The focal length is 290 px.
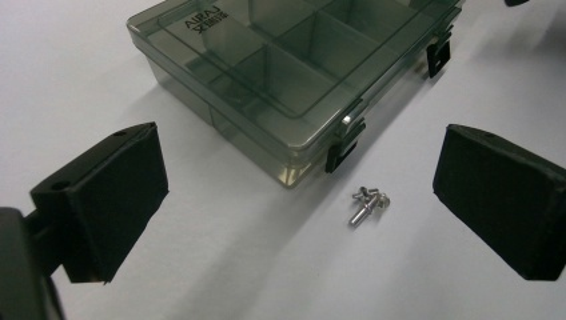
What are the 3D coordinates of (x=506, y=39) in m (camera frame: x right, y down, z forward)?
(0.200, -0.108, 0.257)

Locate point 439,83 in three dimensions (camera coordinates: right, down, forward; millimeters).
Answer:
(121, -59, 222)

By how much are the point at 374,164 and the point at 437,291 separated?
0.247 ft

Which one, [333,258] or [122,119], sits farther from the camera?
[122,119]

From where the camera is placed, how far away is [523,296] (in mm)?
145

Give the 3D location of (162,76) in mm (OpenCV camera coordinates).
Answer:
(-79, -55, 189)

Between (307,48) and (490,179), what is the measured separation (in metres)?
0.17

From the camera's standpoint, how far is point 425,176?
17.7 centimetres

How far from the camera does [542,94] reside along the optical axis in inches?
8.79

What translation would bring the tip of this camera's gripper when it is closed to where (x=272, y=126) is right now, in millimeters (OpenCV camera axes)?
(-9, -11, 27)

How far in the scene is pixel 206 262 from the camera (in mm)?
144

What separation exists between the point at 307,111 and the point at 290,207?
0.181 ft

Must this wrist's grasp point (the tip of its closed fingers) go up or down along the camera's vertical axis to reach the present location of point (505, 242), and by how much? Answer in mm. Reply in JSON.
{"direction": "down", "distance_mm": 25}

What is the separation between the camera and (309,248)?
0.15 metres

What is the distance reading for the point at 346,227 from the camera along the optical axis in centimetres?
15.8

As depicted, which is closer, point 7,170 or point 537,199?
point 537,199

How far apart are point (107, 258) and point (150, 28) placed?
0.508 ft

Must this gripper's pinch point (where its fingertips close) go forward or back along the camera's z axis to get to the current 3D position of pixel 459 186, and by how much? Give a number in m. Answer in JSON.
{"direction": "back", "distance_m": 0.022}

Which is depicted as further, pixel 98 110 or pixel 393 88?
pixel 393 88

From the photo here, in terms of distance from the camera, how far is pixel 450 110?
208 mm

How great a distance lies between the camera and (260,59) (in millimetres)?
172

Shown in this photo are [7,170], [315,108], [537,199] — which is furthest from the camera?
[7,170]

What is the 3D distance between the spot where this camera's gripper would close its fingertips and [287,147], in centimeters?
2.2

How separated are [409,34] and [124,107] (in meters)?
0.19

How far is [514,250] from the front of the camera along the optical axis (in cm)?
6.9

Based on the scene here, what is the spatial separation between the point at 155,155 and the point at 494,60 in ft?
0.91

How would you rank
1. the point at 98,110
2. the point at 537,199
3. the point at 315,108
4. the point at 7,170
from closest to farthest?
1. the point at 537,199
2. the point at 315,108
3. the point at 7,170
4. the point at 98,110
